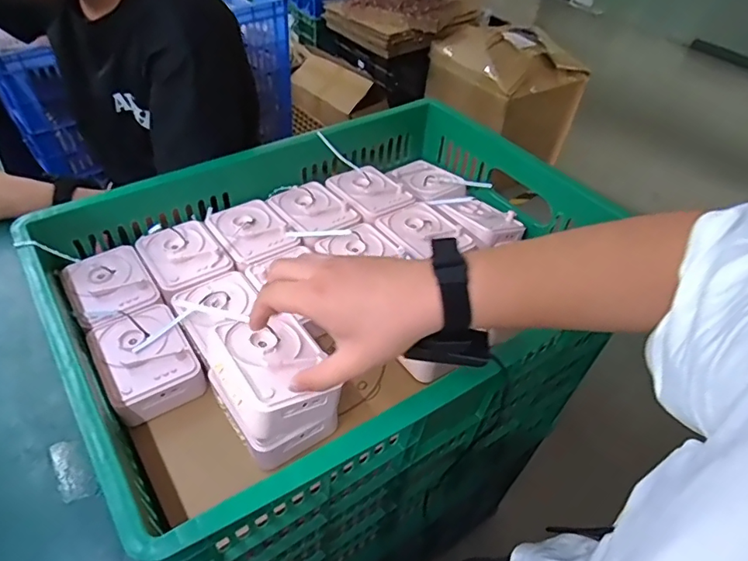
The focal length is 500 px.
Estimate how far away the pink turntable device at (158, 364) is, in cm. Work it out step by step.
Edges: (121, 314), (166, 412)
Physical size ≈ 12.1 cm
Apparent size = √((166 - 121)² + (412 - 314)²) = 108 px
Distance from the camera = focal length · physical size / apparent size = 500 · 12.1 / 108 = 56.0 cm
